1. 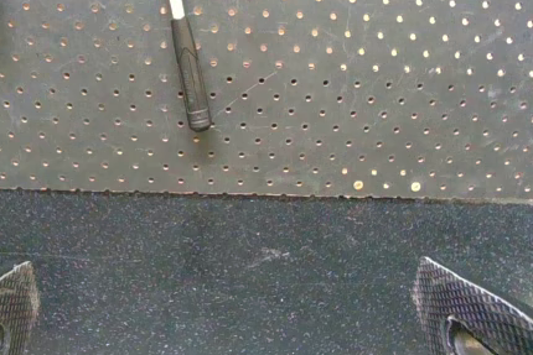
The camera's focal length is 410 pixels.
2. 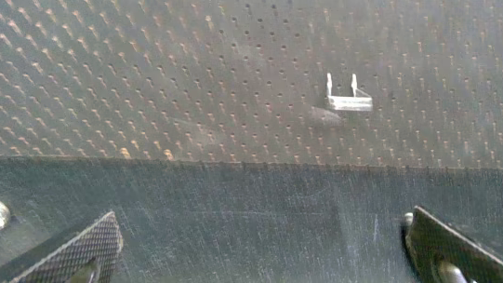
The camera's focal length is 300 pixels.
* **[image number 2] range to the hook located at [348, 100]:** 33.2 centimetres.
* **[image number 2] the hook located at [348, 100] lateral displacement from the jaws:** Right 8.4 centimetres.
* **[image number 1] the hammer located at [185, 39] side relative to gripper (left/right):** Left.
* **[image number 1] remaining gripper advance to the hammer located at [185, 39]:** 23.4 centimetres.
